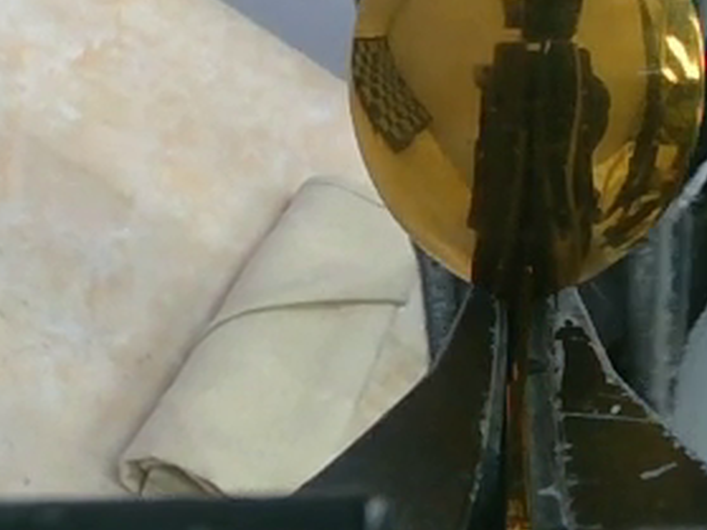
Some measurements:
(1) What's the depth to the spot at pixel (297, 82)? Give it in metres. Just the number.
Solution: 0.768
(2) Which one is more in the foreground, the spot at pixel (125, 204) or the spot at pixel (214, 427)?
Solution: spot at pixel (214, 427)
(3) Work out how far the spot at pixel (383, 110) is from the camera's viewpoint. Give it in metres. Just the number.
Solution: 0.134
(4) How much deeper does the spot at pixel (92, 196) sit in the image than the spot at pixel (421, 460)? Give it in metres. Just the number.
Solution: 0.493
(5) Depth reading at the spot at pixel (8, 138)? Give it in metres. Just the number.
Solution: 0.579
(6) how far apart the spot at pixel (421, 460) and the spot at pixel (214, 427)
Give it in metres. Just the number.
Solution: 0.403
